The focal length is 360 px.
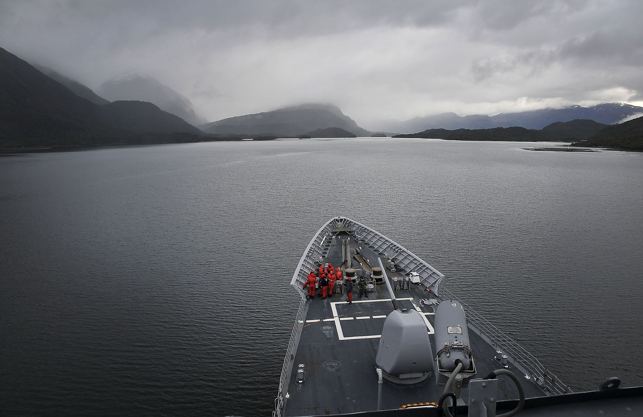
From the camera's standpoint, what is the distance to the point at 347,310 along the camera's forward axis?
61.6ft

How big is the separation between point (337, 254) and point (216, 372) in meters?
12.0

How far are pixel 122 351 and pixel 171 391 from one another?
534 cm

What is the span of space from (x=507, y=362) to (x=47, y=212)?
60494 millimetres

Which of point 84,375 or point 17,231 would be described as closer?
point 84,375

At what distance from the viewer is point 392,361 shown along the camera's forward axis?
12.4 metres

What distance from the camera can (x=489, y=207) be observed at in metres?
54.0

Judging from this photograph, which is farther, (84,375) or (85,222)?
(85,222)

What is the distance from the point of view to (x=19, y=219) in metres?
47.8

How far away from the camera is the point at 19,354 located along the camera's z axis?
2134cm

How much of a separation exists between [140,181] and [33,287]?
177ft

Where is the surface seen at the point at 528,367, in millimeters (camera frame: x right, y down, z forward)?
(8284, 6365, 14211)

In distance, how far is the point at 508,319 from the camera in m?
24.5

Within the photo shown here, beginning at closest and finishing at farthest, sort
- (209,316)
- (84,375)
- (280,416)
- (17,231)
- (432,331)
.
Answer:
(280,416) → (432,331) → (84,375) → (209,316) → (17,231)

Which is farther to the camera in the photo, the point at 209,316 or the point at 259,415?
the point at 209,316

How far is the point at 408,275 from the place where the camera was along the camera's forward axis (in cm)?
2314

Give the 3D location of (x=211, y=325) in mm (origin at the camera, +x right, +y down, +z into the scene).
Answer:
(-7440, 7935, 24109)

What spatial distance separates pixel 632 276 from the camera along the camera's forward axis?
3045cm

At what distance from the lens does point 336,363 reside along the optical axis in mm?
14484

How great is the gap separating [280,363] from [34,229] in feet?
134

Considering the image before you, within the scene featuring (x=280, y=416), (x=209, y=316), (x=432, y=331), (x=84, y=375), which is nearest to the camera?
(x=280, y=416)

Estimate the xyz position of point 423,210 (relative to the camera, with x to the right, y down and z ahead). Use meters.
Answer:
(15.01, 0.31, 52.22)

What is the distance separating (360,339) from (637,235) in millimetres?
41800
